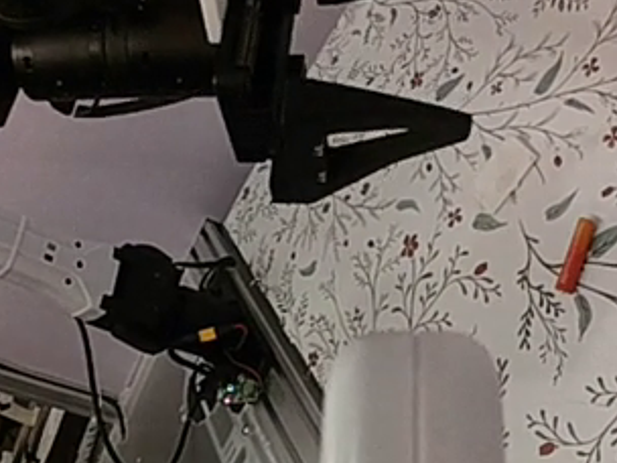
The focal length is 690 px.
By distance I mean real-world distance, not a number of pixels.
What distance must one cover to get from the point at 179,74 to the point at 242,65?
45mm

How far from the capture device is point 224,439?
2.092 feet

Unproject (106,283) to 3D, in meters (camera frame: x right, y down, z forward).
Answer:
(-0.178, 0.044, 0.594)

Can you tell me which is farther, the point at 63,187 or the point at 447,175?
the point at 63,187

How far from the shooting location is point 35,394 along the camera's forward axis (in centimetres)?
87.0

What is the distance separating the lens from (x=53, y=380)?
0.890 metres

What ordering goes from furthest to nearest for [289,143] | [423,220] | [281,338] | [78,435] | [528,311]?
[78,435], [281,338], [423,220], [528,311], [289,143]

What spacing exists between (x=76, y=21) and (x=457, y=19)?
37.5cm

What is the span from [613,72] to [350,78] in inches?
13.36

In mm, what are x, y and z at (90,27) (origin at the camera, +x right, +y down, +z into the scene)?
(-96, -88, 285)

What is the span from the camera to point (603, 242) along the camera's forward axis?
35.8 cm

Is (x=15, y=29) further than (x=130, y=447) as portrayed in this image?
No

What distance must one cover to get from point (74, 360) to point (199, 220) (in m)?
0.255

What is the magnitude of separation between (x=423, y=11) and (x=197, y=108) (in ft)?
1.044

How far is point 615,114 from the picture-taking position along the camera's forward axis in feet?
1.254

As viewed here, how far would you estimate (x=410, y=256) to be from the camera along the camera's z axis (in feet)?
1.641

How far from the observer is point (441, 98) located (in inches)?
21.38

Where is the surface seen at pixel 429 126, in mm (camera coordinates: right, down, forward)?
(47, -42, 270)

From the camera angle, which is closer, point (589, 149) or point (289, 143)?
point (289, 143)

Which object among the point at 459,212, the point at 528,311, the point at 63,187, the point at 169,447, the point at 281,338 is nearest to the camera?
the point at 528,311

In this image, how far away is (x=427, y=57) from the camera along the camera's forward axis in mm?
586

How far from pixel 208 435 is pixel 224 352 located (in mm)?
90

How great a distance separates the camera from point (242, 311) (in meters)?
0.688
